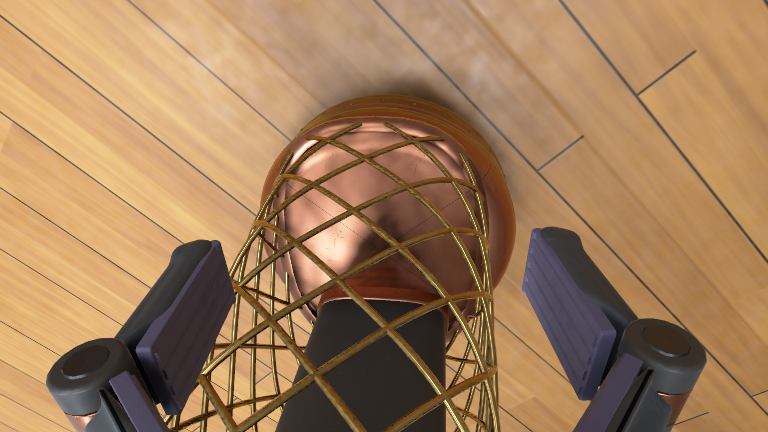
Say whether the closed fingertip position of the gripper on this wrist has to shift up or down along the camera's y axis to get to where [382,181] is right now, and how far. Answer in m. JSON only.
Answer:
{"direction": "up", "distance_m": 0.081}

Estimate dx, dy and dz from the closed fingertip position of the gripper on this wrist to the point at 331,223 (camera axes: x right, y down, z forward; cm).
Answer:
(-6.8, -0.5, 42.0)

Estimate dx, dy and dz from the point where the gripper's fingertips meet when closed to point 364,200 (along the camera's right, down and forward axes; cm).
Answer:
(-3.6, -4.6, 67.8)

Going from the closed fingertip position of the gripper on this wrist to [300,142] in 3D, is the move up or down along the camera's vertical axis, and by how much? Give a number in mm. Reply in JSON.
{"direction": "up", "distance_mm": 149}

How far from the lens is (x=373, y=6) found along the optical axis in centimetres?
81.9

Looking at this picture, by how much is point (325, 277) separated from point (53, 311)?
1.127m

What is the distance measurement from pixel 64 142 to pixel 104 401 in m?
1.271

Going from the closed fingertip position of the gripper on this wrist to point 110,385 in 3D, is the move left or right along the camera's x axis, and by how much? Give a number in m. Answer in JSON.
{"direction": "left", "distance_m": 0.054}

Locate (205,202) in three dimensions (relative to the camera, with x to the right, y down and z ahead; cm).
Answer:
(-47.7, -3.6, 110.8)

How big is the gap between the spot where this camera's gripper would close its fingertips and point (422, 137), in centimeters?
57.9

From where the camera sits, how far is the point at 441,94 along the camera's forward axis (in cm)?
88.9

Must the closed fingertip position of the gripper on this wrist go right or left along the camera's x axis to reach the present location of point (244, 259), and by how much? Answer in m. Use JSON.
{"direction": "left", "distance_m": 0.223}

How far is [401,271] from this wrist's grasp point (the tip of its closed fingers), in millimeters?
764

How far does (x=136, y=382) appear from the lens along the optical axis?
0.283 feet

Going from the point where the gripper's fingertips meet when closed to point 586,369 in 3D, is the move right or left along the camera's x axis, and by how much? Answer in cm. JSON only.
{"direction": "right", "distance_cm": 5.0}

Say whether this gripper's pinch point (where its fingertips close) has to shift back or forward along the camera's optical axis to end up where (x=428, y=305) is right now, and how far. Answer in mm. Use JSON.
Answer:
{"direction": "forward", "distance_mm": 332}

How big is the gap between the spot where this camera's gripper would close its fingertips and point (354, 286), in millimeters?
807

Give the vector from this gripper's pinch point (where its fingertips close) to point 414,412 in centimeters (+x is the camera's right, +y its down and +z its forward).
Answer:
(3.0, 16.7, 24.9)

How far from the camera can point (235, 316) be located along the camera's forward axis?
0.662 m

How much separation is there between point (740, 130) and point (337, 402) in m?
0.968
